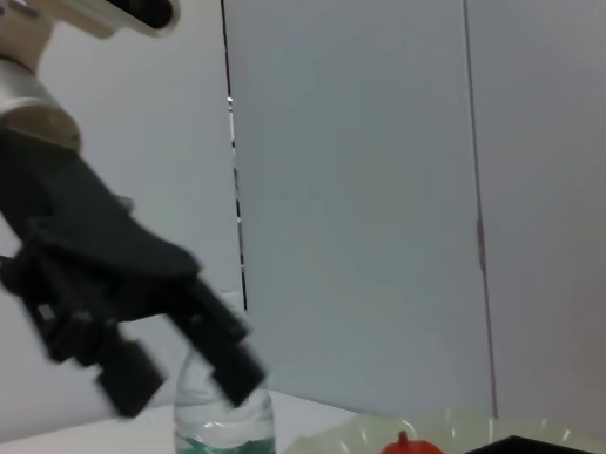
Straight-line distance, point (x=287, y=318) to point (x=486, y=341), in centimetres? Close to 31.0 centimetres.
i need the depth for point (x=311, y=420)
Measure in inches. The camera is 30.8 inches from point (x=311, y=420).
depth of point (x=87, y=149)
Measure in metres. That's 0.871 metres.
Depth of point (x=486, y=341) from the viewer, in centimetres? 65.6 centimetres, roughly.
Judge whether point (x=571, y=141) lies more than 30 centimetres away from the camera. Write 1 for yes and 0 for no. 1
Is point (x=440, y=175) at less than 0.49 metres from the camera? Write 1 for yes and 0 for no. 0
